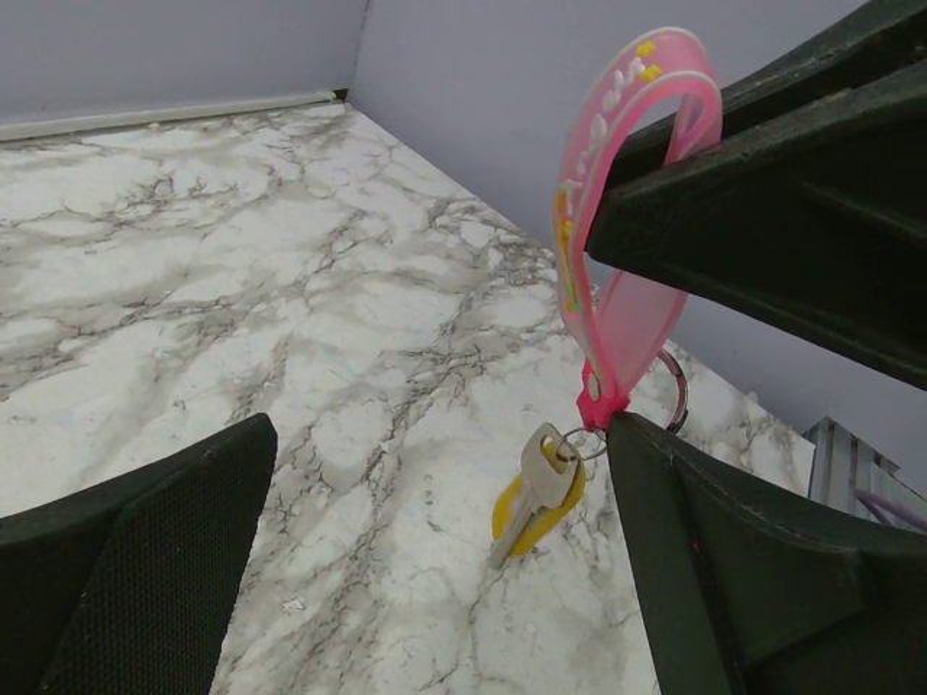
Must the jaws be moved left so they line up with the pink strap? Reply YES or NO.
NO
